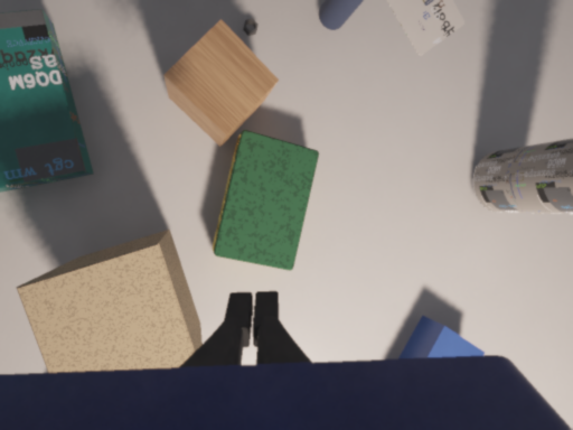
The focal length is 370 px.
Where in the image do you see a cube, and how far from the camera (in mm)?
[219,83], 223 mm

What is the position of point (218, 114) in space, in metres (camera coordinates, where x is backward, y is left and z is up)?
(-0.223, 0.040, 0.060)

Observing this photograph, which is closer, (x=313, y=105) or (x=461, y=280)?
(x=313, y=105)

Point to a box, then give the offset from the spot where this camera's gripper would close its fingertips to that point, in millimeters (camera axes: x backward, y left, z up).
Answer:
[114, 309], offset (-23, 65, -9)

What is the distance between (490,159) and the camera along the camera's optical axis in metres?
0.31

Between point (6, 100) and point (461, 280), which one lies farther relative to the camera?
point (461, 280)

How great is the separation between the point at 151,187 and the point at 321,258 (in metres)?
0.14

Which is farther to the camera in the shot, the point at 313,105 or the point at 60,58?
the point at 313,105

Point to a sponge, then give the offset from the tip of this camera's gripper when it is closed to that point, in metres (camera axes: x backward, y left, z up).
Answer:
(265, 201), offset (-0.108, 0.002, 0.043)

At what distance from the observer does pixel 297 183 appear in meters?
0.26

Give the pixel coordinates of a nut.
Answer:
(251, 22)

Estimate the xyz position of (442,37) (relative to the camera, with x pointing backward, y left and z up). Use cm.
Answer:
(-31.2, -13.0, 14.8)

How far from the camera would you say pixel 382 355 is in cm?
30.9

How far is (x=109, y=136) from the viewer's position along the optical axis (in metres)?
0.25

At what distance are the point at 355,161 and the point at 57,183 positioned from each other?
0.698 ft

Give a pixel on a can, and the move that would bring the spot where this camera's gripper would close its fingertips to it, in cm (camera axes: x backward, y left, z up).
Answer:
(527, 179), offset (-12.2, -18.6, 5.9)

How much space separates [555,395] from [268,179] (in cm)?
34.7

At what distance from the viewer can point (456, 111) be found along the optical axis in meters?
0.32

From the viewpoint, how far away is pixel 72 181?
0.814ft

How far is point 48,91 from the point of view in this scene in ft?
0.74

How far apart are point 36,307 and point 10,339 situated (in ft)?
0.38

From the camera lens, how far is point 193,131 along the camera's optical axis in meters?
0.27
